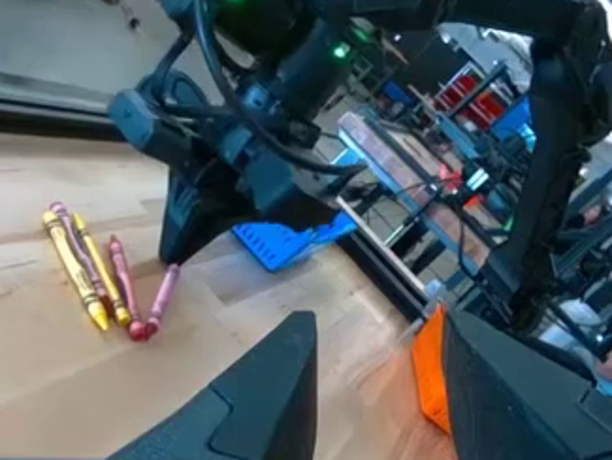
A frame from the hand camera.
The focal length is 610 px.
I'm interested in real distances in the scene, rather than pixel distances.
How distant is the spot at <554, 17> from the spot at <537, 146>? Tell me briefly.
Answer: About 157 mm, straight-line.
How distant is the spot at <550, 257> from the spot at <98, 232>? Tell me briefly.
Answer: About 507 mm, straight-line.
How distant is the spot at <153, 34> from the spot at <277, 80>? Tell me briefly.
Answer: About 3989 mm, straight-line.
Looking at this photo, is the spot at <565, 163> farther from the camera than the spot at <554, 17>? Answer yes or no.
Answer: yes
Which lies at a shorter distance from the camera: the spot at <537, 146> or the spot at <550, 257>? Tell me briefly.
Answer: The spot at <537, 146> is in front.
Depth of the spot at <153, 34> minus depth of the spot at <98, 232>? Tell me briefly.
Answer: Looks like 3650 mm.
